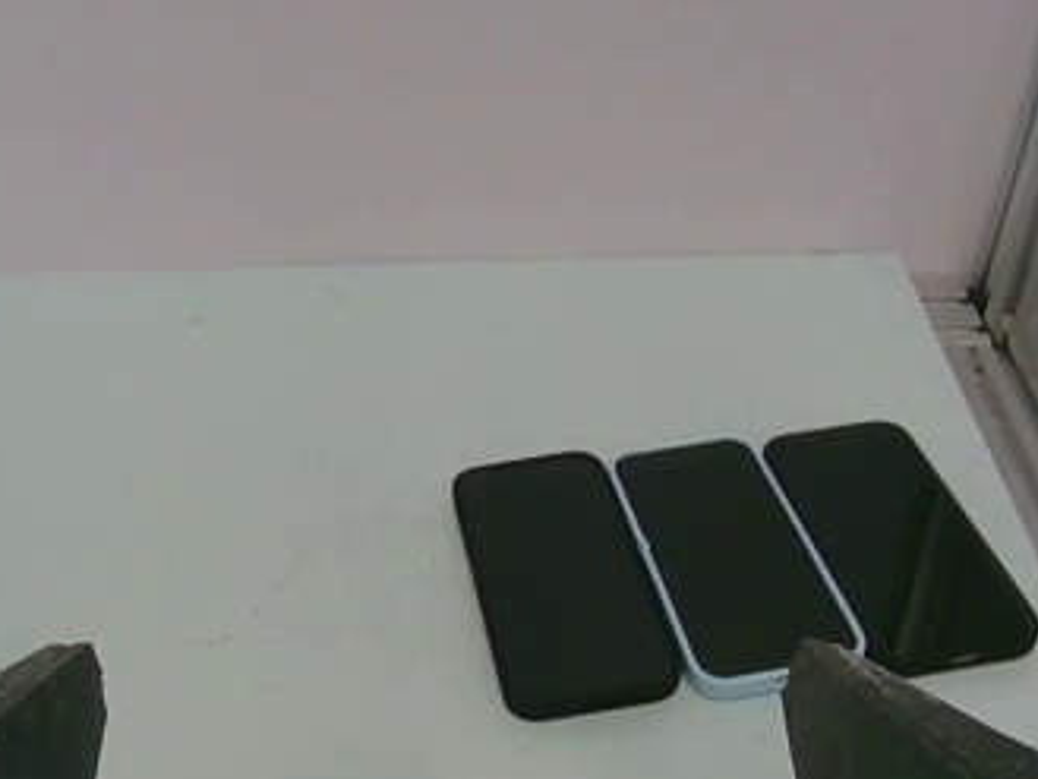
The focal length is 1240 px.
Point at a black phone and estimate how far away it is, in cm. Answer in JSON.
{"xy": [578, 635], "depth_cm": 52.4}
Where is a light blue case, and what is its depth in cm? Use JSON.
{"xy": [698, 679], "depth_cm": 50.6}
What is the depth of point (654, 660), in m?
0.51
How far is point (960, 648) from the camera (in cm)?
51.2
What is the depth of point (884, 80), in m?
0.67
